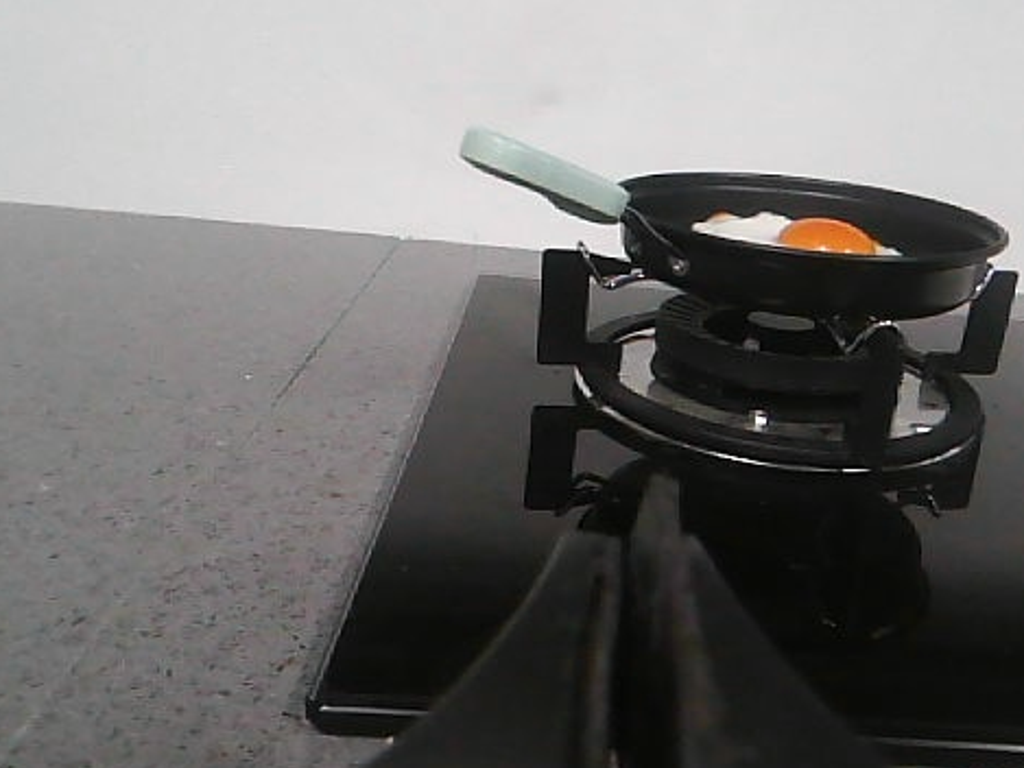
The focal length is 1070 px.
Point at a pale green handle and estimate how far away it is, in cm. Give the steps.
Pixel: (577, 190)
Endpoints: (464, 142), (622, 210)
Size in pixels = sqrt((622 - 464)^2 + (210 - 142)^2) = 172 px
True size: about 6.1 cm
Depth = focal length * true size / size in pixels = 1070 * 6.1 / 172 = 37.9 cm
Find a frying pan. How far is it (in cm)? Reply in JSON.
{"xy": [747, 271], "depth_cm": 37.8}
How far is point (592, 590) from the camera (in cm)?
10.5
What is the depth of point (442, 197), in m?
0.71
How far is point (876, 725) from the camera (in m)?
0.26
